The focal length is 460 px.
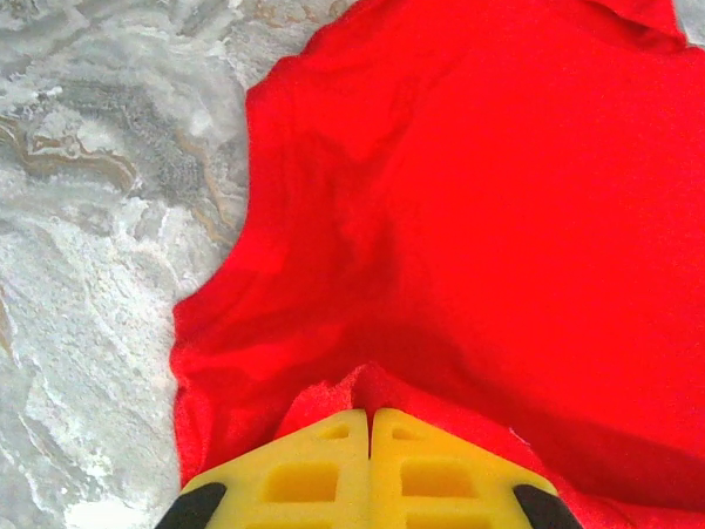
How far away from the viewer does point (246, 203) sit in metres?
0.261

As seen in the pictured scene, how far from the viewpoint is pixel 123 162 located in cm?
24.6

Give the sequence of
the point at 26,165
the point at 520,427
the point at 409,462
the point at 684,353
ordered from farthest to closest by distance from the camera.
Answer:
the point at 684,353 → the point at 520,427 → the point at 26,165 → the point at 409,462

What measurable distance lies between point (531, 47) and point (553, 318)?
0.180 meters

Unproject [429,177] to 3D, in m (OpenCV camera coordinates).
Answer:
(0.047, -0.053, 0.280)

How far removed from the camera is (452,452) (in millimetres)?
71

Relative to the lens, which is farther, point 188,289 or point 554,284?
point 554,284

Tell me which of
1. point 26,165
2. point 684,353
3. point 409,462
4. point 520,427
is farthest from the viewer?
point 684,353

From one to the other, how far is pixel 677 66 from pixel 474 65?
0.164 m

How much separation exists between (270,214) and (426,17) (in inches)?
6.30

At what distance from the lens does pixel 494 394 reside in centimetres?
28.3

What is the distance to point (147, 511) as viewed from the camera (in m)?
0.242

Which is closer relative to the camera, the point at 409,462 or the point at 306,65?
the point at 409,462

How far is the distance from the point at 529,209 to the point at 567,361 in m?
0.102

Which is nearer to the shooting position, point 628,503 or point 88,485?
point 88,485

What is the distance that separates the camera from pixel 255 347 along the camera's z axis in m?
0.242

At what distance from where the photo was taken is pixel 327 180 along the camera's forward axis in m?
0.263

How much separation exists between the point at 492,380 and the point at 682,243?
0.178 meters

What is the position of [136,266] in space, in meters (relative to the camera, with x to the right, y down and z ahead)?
(-0.115, 0.001, 0.246)

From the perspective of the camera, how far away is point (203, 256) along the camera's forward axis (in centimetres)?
25.4

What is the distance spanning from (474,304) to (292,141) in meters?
0.144

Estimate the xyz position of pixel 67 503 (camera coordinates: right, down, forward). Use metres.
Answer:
(-0.144, 0.121, 0.233)

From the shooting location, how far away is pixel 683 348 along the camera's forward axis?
1.035ft
